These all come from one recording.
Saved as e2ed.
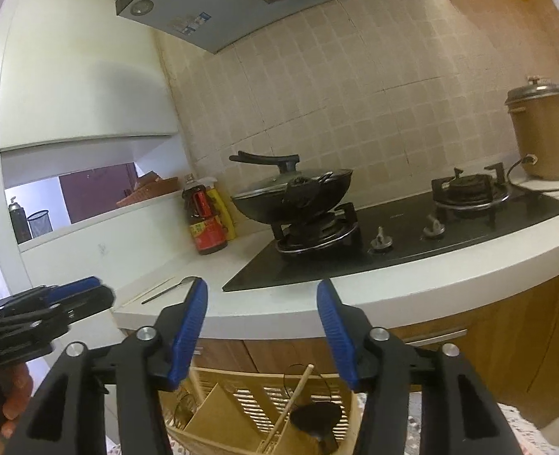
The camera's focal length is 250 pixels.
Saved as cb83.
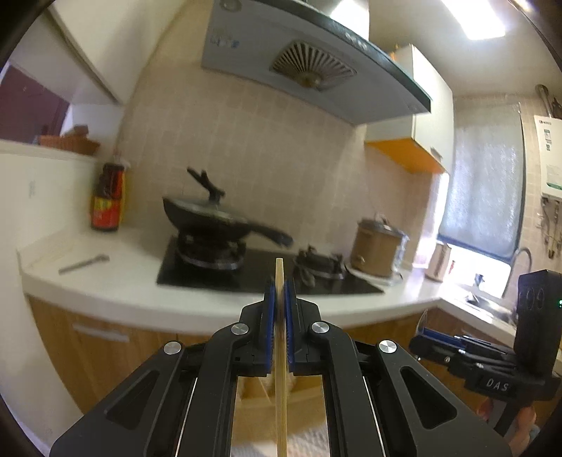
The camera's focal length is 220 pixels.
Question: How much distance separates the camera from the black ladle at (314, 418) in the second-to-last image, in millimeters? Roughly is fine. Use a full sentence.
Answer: The image puts the black ladle at (314, 418) in the second-to-last image at a depth of 141 mm.

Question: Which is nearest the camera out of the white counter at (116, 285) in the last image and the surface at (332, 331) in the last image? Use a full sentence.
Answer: In the comparison between the white counter at (116, 285) in the last image and the surface at (332, 331) in the last image, the closer to the camera is the surface at (332, 331) in the last image.

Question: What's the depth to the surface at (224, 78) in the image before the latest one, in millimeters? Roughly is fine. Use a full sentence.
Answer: The surface at (224, 78) in the image before the latest one has a depth from the camera of 858 mm.

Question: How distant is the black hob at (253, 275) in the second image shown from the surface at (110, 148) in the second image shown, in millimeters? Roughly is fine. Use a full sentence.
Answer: The distance from the surface at (110, 148) in the second image shown to the black hob at (253, 275) in the second image shown is 769 mm.

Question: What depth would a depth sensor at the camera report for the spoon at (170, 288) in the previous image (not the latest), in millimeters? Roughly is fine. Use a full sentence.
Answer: The spoon at (170, 288) in the previous image (not the latest) lies at roughly 598 mm from the camera.

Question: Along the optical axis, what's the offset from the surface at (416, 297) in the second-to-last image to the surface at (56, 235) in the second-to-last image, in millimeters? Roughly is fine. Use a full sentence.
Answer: The extra depth of the surface at (56, 235) in the second-to-last image over the surface at (416, 297) in the second-to-last image is 168 mm.

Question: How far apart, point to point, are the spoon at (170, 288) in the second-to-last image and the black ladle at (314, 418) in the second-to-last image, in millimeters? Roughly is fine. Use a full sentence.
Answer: The actual distance between the spoon at (170, 288) in the second-to-last image and the black ladle at (314, 418) in the second-to-last image is close to 550 mm.

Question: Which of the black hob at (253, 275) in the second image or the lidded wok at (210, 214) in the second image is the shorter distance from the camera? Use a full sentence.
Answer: Of the black hob at (253, 275) in the second image and the lidded wok at (210, 214) in the second image, the one in front from the camera's view is the lidded wok.

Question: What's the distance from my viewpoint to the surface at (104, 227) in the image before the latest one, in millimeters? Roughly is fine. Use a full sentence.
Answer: The surface at (104, 227) in the image before the latest one has a depth from the camera of 588 mm.

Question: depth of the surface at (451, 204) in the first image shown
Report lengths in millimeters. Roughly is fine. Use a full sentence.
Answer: From the lens, the surface at (451, 204) in the first image shown is about 470 mm away.

